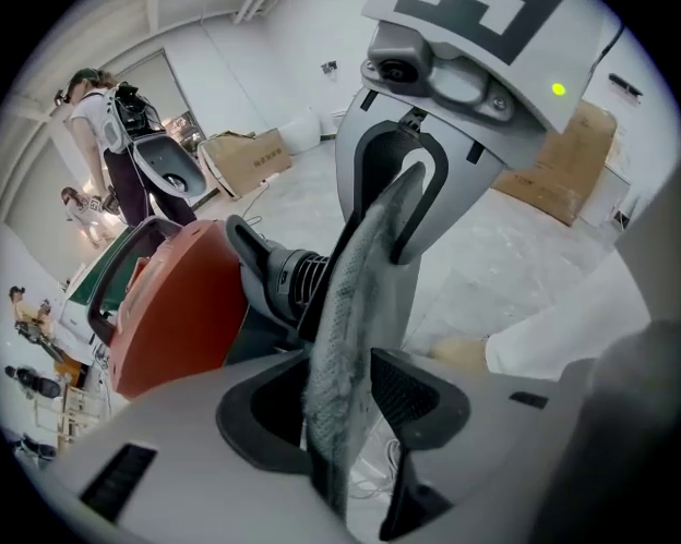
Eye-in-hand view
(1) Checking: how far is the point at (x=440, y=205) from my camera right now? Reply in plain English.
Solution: Maybe 8.1 centimeters.
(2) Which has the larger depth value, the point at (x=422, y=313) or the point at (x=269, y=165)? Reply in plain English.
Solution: The point at (x=269, y=165) is more distant.
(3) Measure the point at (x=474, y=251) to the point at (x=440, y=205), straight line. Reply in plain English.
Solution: Roughly 63.1 centimeters.
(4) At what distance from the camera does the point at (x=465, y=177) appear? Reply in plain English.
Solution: The point at (x=465, y=177) sits about 6.8 centimeters away.
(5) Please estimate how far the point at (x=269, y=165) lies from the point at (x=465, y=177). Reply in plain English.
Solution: That's roughly 200.2 centimeters.
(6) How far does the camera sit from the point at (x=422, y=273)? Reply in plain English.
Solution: About 53.2 centimeters.
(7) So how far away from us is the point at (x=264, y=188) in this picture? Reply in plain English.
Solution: 146.9 centimeters, roughly.
